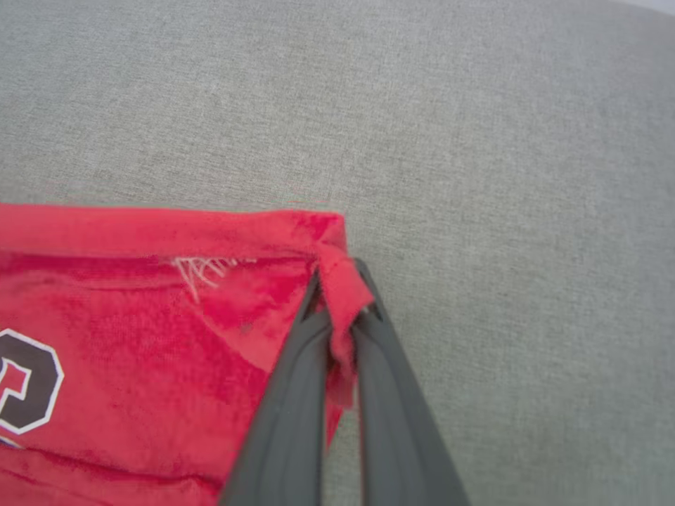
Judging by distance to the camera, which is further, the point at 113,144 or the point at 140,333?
the point at 113,144

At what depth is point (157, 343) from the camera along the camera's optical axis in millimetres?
173

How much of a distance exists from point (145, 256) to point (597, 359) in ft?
0.770

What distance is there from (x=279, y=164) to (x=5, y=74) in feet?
0.725

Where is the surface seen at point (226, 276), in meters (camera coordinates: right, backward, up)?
(-0.056, -0.174, -0.012)

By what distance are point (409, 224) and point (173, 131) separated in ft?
0.510

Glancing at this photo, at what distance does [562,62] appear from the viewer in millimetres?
237

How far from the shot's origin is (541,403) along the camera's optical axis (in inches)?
6.46

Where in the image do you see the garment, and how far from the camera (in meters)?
(98, 310), 0.178 meters

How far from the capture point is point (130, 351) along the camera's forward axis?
0.565 ft

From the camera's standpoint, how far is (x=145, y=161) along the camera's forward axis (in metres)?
0.204

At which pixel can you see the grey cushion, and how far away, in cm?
[521, 140], 21.0 cm

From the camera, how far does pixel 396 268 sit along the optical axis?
183 mm

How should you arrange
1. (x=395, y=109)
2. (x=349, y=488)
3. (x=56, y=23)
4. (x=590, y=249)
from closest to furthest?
(x=349, y=488)
(x=590, y=249)
(x=395, y=109)
(x=56, y=23)

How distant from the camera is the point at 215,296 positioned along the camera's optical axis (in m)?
0.174

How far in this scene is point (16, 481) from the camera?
0.153 m

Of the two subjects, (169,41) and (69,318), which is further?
(169,41)

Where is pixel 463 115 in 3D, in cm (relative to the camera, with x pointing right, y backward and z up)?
(7.9, -21.7, 8.7)

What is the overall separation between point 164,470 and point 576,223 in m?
0.248
